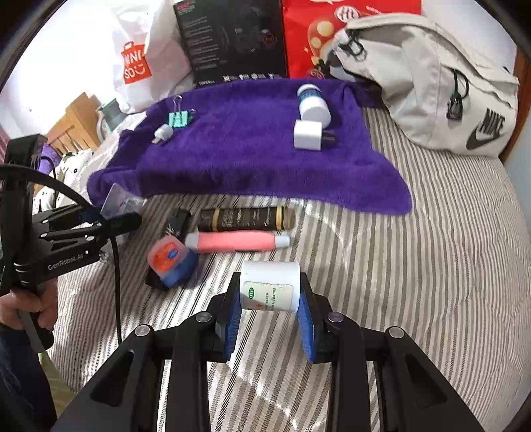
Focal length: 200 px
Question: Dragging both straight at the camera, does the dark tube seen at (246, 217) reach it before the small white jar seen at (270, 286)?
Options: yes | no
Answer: no

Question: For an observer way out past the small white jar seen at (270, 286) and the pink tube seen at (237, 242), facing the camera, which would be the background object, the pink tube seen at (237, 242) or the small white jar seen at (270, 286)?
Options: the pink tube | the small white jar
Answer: the small white jar

